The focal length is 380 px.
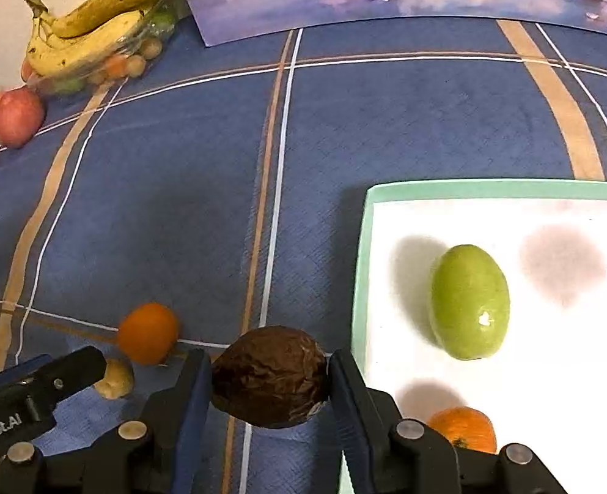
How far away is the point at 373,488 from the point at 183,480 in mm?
40

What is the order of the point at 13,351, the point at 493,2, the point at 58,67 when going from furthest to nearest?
the point at 58,67 > the point at 493,2 > the point at 13,351

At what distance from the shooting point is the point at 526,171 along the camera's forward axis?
0.642 ft

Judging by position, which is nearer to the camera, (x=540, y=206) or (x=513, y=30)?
(x=540, y=206)

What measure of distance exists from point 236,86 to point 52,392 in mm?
263

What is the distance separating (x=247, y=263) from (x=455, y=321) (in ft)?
0.40

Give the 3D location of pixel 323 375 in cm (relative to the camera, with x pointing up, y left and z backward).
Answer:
(-4.0, -0.7, -11.2)

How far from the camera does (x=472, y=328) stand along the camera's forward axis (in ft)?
0.46

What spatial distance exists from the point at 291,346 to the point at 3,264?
12.59 inches

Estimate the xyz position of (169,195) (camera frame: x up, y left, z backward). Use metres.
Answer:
(0.037, 0.094, -0.252)

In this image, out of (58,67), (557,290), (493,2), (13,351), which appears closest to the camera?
(557,290)

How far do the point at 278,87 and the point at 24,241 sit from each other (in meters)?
0.27

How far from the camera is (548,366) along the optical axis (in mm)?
150

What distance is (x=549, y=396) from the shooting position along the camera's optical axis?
0.471 feet

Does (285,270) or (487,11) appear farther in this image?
(487,11)

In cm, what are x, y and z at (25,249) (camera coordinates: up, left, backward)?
(0.0, 24.8, -27.1)

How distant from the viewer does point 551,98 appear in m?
0.21

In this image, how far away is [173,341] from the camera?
190 mm

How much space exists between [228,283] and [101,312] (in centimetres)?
9.5

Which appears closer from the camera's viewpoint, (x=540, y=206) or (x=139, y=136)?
(x=540, y=206)

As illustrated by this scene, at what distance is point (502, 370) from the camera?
0.513 ft

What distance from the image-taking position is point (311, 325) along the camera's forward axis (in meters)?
0.19

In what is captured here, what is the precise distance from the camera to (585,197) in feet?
0.55
